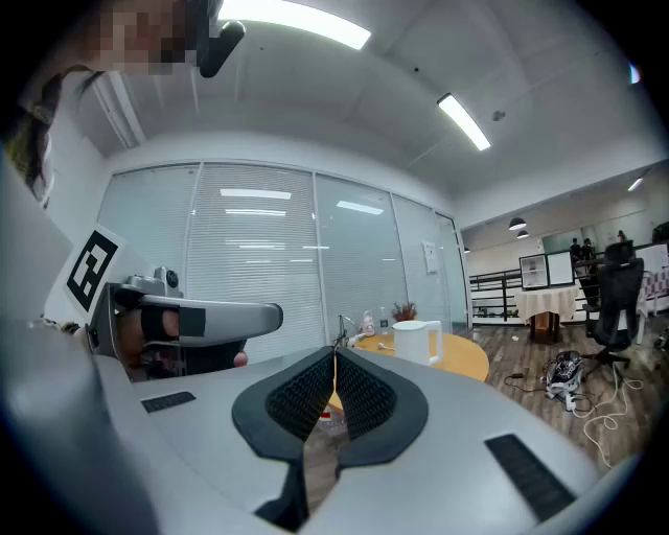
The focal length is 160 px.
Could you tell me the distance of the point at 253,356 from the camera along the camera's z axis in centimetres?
100.9

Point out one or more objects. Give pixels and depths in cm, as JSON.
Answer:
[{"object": "kettle", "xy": [415, 342], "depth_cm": 51.0}]

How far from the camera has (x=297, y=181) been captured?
54.70 inches

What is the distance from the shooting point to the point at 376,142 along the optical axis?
2106mm

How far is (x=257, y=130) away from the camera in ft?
4.285

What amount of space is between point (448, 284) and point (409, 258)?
3.938 feet

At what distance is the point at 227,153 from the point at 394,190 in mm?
2045

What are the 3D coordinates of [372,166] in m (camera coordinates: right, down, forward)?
(0.511, -1.407, 1.928)

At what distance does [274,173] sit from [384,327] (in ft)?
5.528

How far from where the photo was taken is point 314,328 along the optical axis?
1.251 meters

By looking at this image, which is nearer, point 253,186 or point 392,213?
point 253,186

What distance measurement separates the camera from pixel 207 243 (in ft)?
3.259

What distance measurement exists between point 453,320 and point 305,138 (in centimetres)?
355.9

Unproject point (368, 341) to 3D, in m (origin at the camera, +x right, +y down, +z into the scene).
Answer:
(0.244, 0.540, 1.099)

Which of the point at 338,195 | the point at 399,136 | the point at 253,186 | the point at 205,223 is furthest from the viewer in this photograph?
the point at 399,136

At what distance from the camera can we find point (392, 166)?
7.030 ft

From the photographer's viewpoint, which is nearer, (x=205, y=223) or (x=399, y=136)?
(x=205, y=223)

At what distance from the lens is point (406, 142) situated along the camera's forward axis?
228.3 centimetres
